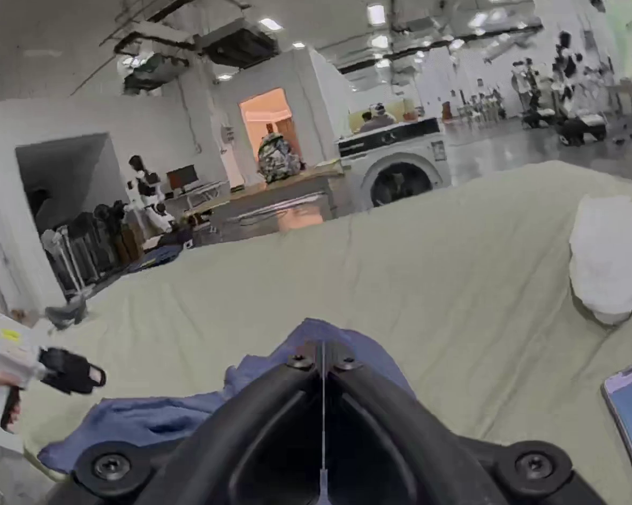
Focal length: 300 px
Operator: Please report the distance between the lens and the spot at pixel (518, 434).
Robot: 232 millimetres
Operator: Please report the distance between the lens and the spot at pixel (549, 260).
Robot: 448 millimetres
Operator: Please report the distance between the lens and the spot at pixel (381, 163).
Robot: 1599 millimetres
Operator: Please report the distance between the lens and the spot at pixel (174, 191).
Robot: 5566 millimetres
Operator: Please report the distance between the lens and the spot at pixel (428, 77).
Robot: 6896 millimetres
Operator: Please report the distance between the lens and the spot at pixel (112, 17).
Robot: 4318 millimetres
